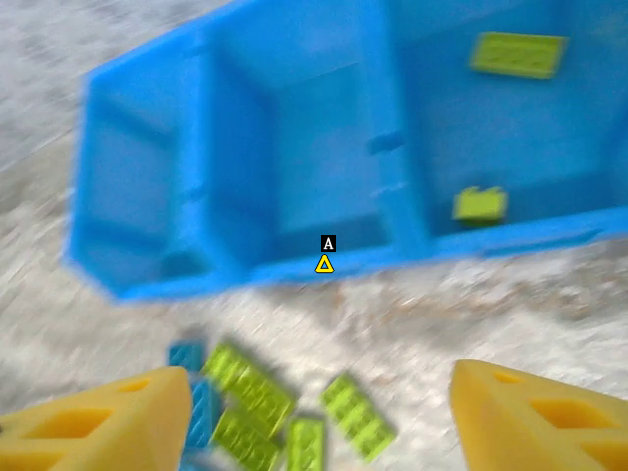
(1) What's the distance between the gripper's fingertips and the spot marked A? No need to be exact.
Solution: About 0.21 m
